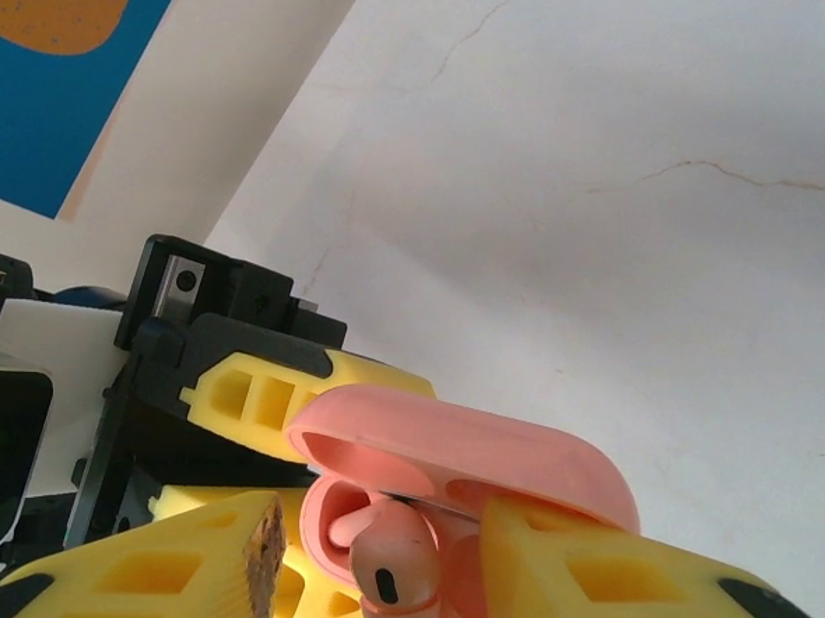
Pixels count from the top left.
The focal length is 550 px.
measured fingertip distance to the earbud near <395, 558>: 1 cm
